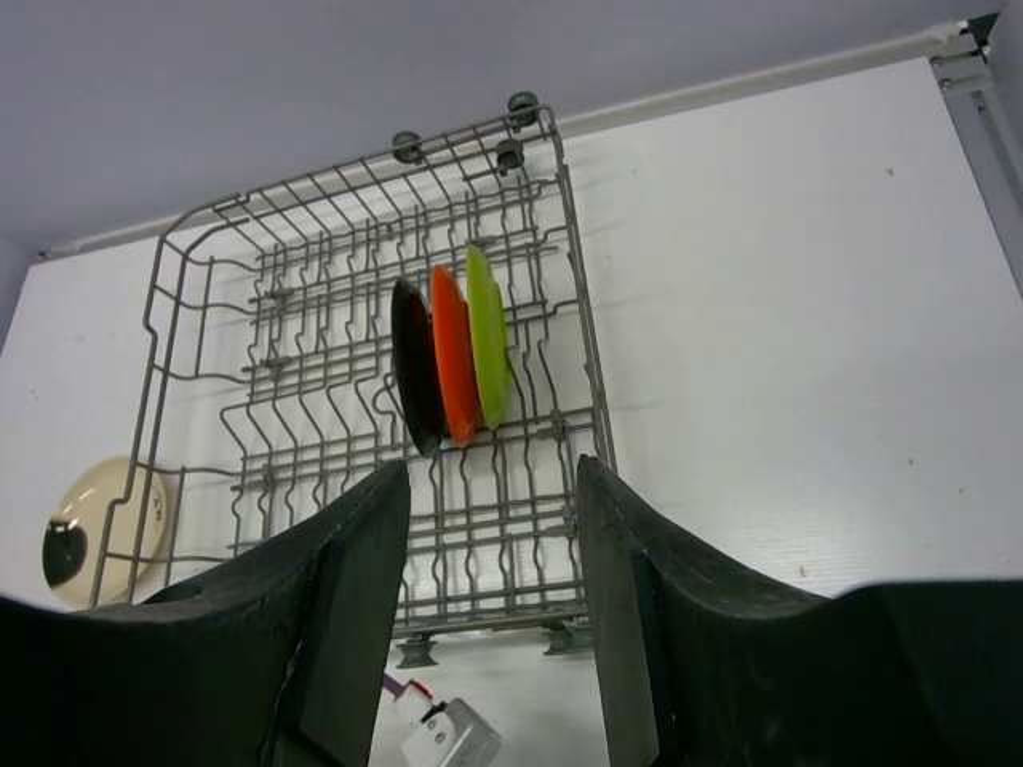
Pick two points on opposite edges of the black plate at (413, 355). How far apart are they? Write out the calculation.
True size ≈ 13.6 cm
Edge pixels: (403, 279), (427, 453)
Apparent size = √((427 - 403)² + (453 - 279)²) = 176 px
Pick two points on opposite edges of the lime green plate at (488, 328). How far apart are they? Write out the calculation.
True size ≈ 13.1 cm
Edge pixels: (481, 253), (497, 425)
Apparent size = √((497 - 481)² + (425 - 253)²) = 173 px
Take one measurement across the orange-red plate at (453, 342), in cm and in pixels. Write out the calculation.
True size ≈ 13.4 cm
Edge pixels: (443, 268), (465, 444)
Apparent size = √((465 - 443)² + (444 - 268)²) = 177 px
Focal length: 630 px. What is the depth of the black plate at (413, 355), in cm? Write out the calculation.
Depth = focal length × true size / apparent size = 630 × 13.6 / 176 = 48.7 cm
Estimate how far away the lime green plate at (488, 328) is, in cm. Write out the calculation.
Depth = focal length × true size / apparent size = 630 × 13.1 / 173 = 47.7 cm
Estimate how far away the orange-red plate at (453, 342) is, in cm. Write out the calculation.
Depth = focal length × true size / apparent size = 630 × 13.4 / 177 = 47.7 cm
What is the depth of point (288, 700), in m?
0.074
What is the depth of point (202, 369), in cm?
69.0
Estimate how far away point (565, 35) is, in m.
0.586
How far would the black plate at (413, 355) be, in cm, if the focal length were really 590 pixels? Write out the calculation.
Depth = focal length × true size / apparent size = 590 × 13.6 / 176 = 45.6 cm
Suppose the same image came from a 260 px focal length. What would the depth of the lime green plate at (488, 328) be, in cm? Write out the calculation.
Depth = focal length × true size / apparent size = 260 × 13.1 / 173 = 19.7 cm
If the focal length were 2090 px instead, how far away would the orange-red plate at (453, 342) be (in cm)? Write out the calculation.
Depth = focal length × true size / apparent size = 2090 × 13.4 / 177 = 158.2 cm
